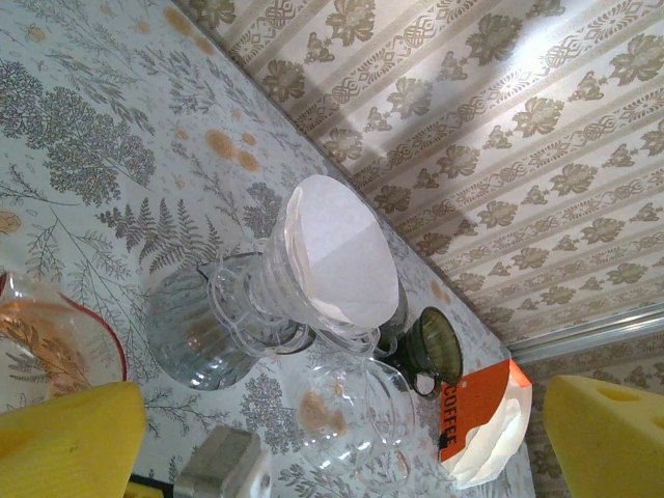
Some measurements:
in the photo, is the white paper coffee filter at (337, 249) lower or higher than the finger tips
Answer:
higher
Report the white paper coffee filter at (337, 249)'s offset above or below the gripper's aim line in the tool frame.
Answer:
down by 0.052 meters
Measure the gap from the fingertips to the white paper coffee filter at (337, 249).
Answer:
approximately 0.193 meters
